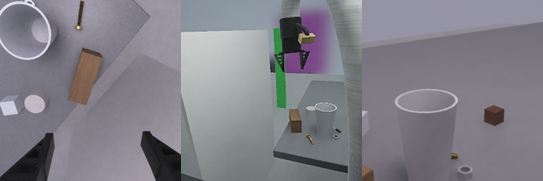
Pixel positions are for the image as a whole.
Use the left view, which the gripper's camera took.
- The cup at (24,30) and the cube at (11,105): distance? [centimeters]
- 16.3 cm
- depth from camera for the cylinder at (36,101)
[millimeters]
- 340 mm
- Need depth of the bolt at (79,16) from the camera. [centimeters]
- 30.1 cm
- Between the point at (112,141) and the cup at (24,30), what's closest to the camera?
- the cup at (24,30)
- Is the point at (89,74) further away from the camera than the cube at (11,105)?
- nope
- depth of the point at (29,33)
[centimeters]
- 30.4 cm
